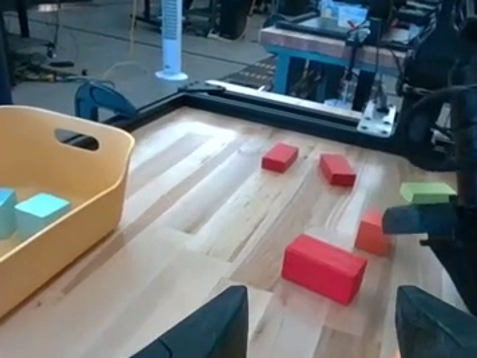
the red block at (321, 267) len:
63 millimetres.
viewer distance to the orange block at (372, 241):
402 millimetres.
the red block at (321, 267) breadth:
38 millimetres.
